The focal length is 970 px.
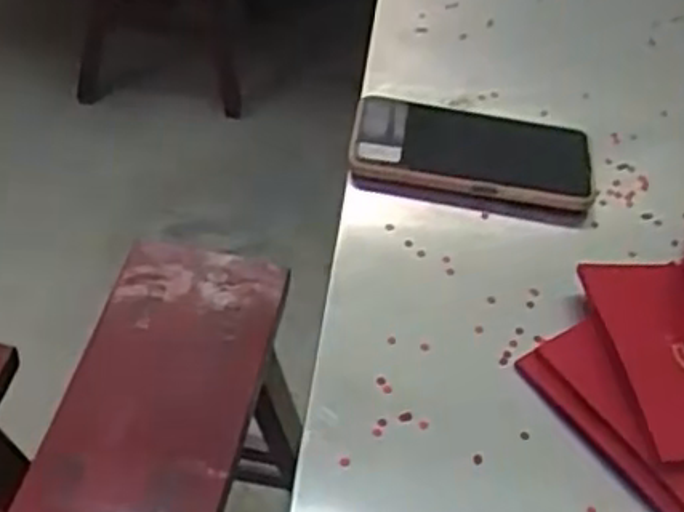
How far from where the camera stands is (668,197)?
2.153 feet

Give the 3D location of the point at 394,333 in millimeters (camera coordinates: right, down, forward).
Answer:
(30, 44, 553)

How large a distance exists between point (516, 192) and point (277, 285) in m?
0.362

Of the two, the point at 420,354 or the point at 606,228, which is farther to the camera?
the point at 606,228

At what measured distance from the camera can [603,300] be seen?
567 mm

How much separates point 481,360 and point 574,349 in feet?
0.182

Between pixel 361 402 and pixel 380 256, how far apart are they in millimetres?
112

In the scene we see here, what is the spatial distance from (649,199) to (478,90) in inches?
6.09

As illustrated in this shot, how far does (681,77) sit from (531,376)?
32.9 centimetres

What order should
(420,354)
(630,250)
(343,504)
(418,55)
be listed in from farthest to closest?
1. (418,55)
2. (630,250)
3. (420,354)
4. (343,504)

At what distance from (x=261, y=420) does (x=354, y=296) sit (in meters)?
0.408

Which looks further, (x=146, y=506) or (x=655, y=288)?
(x=146, y=506)

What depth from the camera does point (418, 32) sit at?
2.566 ft

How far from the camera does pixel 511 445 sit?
1.667 ft

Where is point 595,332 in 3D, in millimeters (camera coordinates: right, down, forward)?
(148, 45, 558)

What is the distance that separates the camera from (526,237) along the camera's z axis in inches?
24.23

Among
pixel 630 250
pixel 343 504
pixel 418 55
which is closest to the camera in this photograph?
pixel 343 504

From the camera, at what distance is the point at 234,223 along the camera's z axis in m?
1.741

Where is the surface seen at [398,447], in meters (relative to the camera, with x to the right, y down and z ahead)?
(0.029, 0.100, 0.505)

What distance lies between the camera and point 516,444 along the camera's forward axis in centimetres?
50.9

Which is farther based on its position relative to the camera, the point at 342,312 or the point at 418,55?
the point at 418,55

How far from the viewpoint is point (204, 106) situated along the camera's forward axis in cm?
197.3

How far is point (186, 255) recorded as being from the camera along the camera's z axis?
3.139 ft
